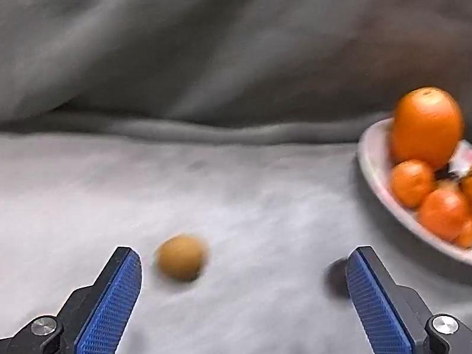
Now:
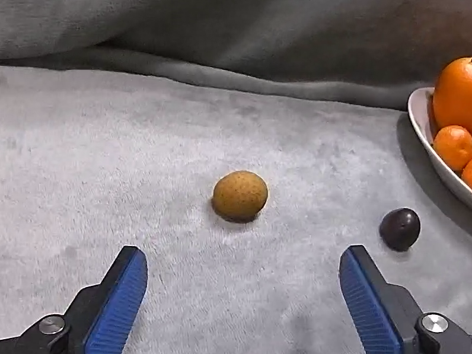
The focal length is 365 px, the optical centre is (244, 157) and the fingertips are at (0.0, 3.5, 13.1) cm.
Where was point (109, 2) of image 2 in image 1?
[57, 71]
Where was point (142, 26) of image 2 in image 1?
[92, 90]
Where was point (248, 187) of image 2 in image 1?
[187, 251]
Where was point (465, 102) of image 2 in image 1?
[422, 135]
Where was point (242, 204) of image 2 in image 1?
[183, 267]
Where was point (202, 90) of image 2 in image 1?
[154, 147]
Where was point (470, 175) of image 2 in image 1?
[426, 213]
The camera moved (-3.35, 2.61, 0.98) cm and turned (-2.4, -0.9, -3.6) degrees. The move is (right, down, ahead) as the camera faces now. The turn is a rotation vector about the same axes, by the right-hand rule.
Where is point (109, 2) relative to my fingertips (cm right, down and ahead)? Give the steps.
Same point in image 1: (57, 71)
Lens distortion: too large to triangulate
Depth by eye ≈ 21.3 cm
Right of the camera ≈ -8.9 cm
Down from the camera ≈ -10.1 cm
Offset = (right, down, depth) - fingertips = (-8.9, -10.1, 21.3) - (0.0, 3.5, 13.1) = (-8.9, -13.6, 8.2) cm
If I closed now, would that point be between the fingertips? no
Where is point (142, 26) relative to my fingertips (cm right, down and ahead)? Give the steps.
Same point in image 1: (92, 90)
Lens distortion: too large to triangulate
Depth by eye ≈ 24.7 cm
Right of the camera ≈ -7.5 cm
Down from the camera ≈ -9.5 cm
Offset = (right, down, depth) - fingertips = (-7.5, -9.5, 24.7) - (0.0, 3.5, 13.1) = (-7.5, -13.0, 11.6) cm
If I closed now, would that point be between the fingertips? no
